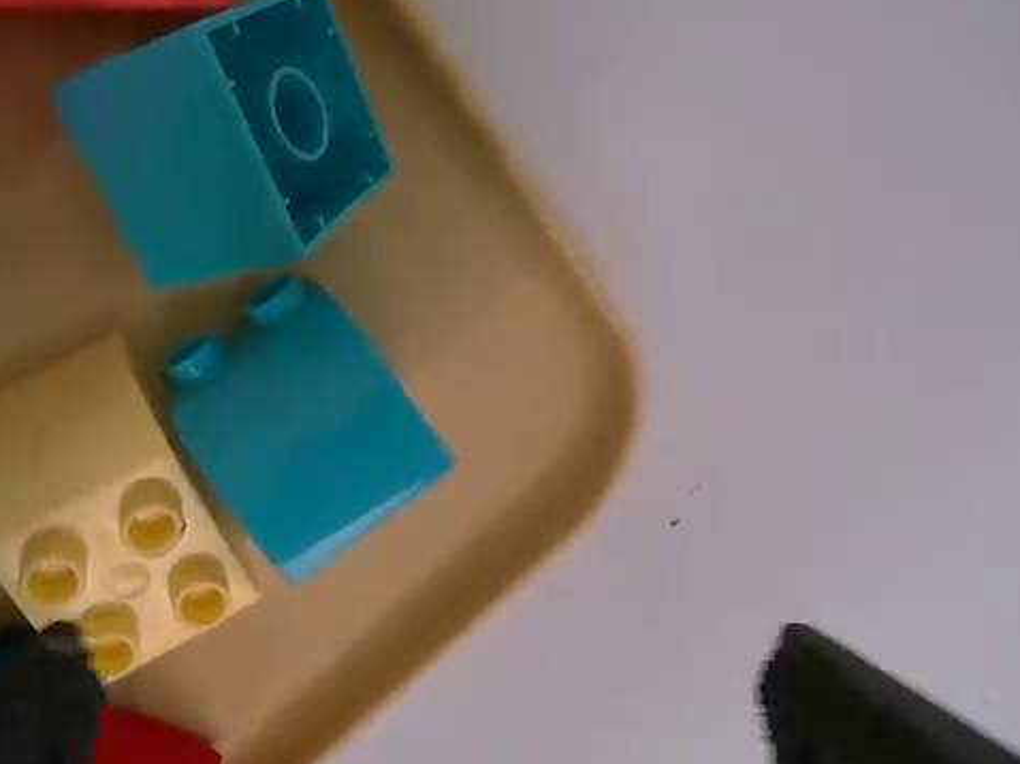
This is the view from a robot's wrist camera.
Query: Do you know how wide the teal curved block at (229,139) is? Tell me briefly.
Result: I'd estimate 0.04m.
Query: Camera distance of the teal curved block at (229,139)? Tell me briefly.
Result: The camera is 0.11m from the teal curved block at (229,139).
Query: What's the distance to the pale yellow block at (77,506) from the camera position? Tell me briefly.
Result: 0.13m or so.
